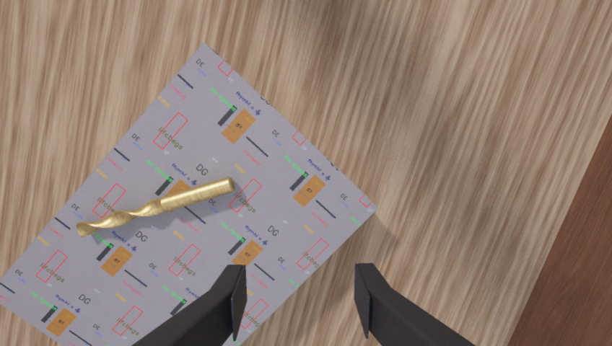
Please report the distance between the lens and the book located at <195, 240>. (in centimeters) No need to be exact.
approximately 17 centimeters
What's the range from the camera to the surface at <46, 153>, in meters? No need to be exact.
approximately 0.18 meters
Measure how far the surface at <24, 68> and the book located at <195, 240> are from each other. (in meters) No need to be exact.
approximately 0.13 meters
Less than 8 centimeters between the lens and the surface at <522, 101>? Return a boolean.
false
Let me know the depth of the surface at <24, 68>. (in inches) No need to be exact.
approximately 7 inches
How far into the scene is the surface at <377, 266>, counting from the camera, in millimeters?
approximately 199 millimeters
